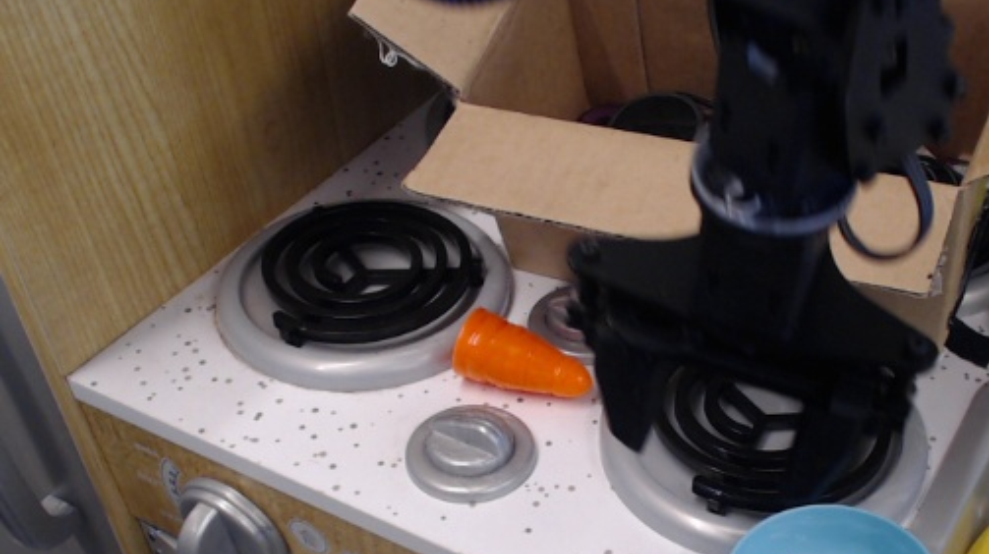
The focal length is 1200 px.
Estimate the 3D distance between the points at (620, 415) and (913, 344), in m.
0.090
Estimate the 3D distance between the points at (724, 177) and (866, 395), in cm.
7.6
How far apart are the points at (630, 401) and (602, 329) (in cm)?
2.8
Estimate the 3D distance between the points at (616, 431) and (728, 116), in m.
0.119
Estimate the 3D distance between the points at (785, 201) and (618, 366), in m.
0.084
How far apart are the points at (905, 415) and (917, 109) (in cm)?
9.3
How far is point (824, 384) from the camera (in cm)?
32.6
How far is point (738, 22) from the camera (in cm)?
25.8
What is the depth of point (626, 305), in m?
0.329
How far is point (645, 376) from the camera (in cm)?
35.8
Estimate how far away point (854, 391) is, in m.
0.320
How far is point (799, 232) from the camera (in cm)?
27.3
